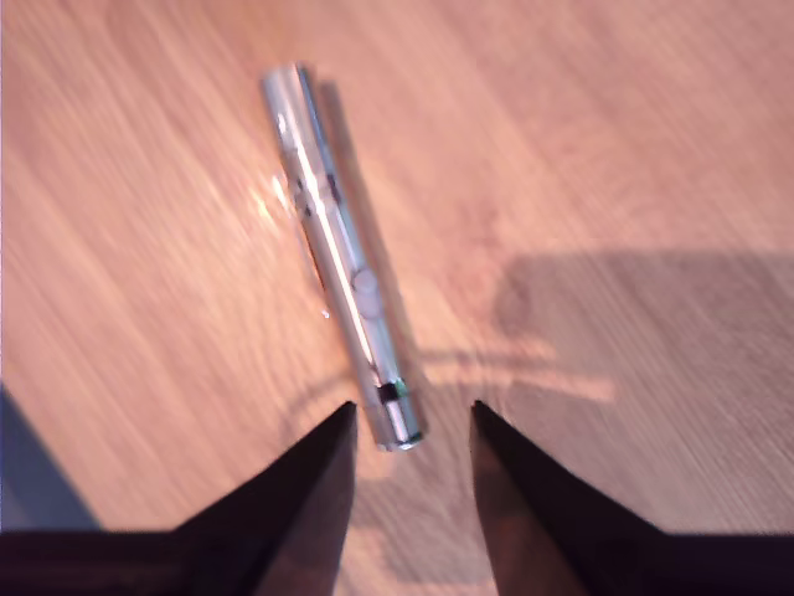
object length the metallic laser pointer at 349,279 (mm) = 114
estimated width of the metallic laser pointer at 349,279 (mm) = 14
